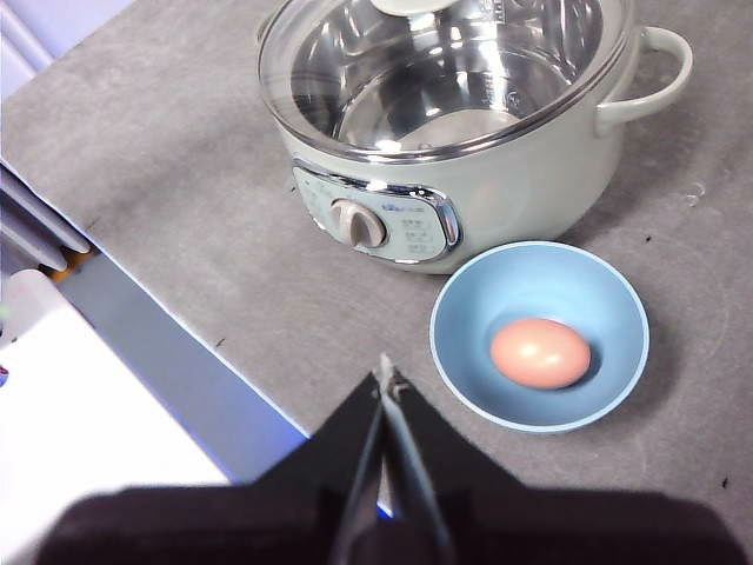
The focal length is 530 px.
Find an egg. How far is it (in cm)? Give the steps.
Location: (539, 351)
Endpoints: (492, 341), (588, 365)
Size in the image = sqrt((588 - 492)^2 + (365 - 341)^2) = 99 px
Physical size: about 5.8 cm
Depth = focal length * physical size / size in the image = 530 * 5.8 / 99 = 31.1 cm
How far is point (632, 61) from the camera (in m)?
0.31
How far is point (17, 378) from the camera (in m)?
0.45
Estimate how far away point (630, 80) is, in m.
0.31
